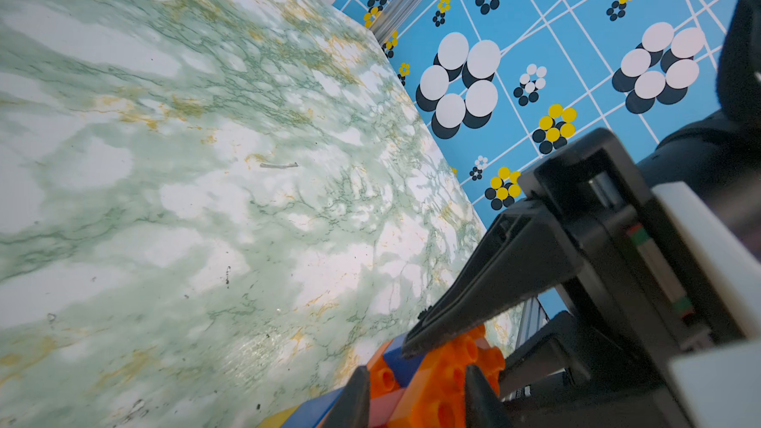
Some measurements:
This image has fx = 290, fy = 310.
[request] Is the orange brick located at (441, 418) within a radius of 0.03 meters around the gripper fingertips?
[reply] yes
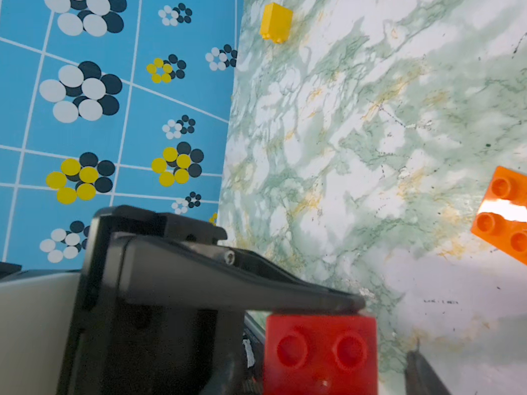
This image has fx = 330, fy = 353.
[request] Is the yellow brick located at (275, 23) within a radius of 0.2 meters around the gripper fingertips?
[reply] no
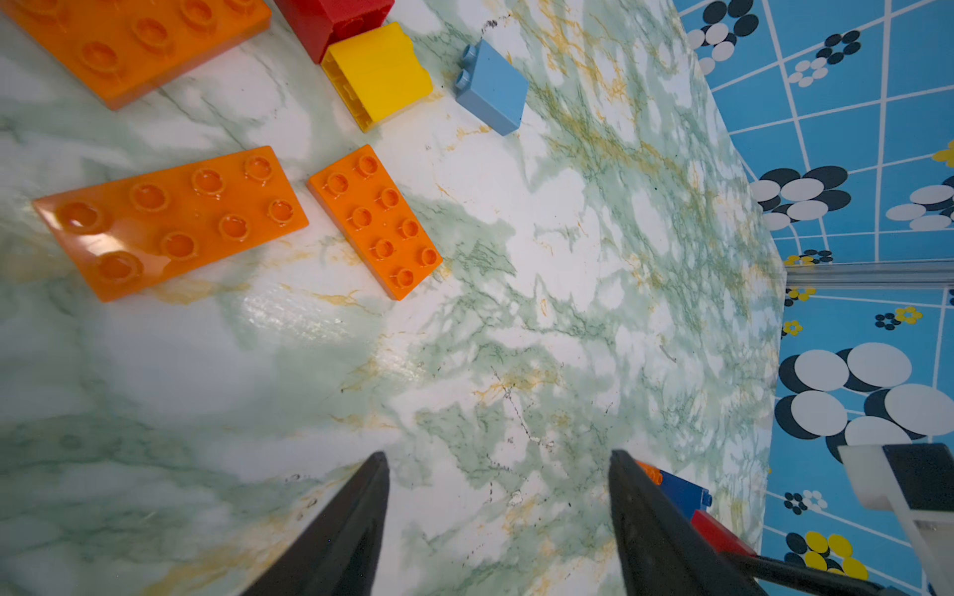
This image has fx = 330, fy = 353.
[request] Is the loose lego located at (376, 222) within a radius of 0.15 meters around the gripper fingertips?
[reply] yes
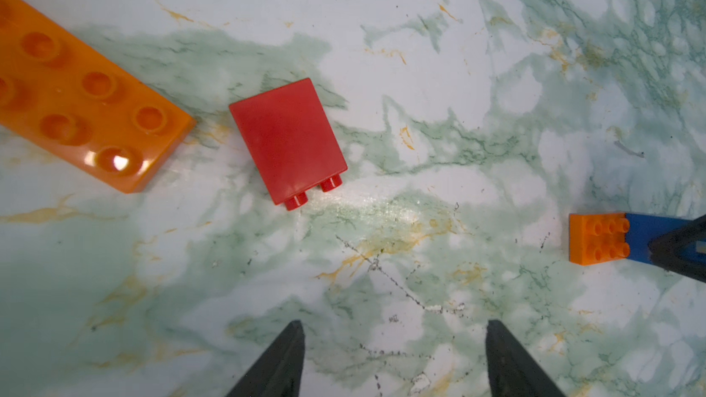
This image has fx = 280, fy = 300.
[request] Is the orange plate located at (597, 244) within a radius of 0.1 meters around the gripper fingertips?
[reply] no
